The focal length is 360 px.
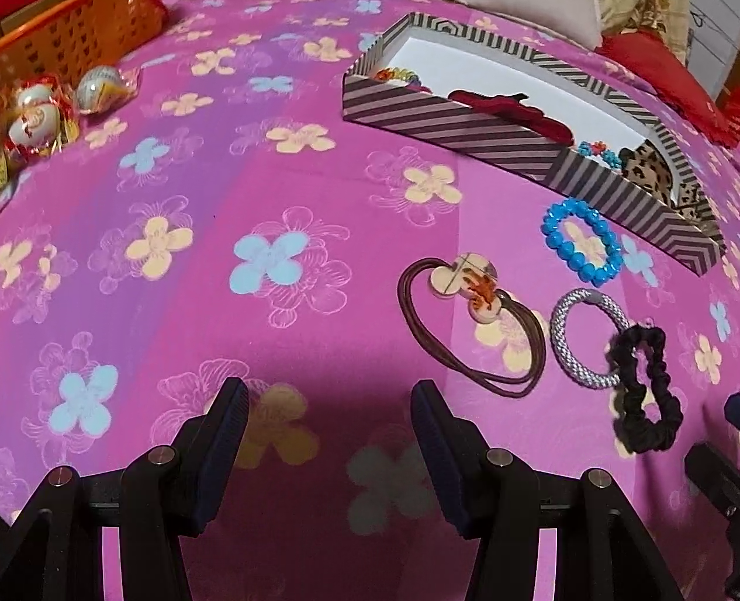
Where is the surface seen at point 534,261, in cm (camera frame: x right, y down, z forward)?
(9.3, -2.2, 18.6)

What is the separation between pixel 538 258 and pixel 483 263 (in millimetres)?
42

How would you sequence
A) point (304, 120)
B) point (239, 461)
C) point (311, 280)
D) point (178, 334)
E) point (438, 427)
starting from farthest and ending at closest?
1. point (304, 120)
2. point (311, 280)
3. point (178, 334)
4. point (239, 461)
5. point (438, 427)

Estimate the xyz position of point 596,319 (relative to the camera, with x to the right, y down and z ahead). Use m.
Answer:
(0.127, 0.010, 0.172)

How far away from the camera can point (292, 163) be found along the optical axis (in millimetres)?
203

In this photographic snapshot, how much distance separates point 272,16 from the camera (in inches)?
14.44

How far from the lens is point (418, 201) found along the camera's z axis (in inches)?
7.77

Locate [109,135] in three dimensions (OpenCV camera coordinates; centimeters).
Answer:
(-20.5, -13.6, 21.1)

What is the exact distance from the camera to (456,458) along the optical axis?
0.265ft

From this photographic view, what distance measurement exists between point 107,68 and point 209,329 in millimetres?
282

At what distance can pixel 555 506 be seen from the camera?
0.067 meters

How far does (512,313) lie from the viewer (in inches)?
6.58

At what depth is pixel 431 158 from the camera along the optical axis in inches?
8.65

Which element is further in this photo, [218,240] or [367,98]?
[367,98]

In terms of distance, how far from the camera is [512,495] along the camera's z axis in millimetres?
66

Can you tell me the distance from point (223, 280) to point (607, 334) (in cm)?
20.3

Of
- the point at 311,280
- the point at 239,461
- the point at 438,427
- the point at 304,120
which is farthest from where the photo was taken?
the point at 304,120

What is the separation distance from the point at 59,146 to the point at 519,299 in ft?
1.184

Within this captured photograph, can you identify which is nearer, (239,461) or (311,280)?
(239,461)

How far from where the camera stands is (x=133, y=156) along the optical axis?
0.649 feet

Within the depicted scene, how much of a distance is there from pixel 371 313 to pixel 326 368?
32 mm

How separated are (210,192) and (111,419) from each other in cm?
13.3
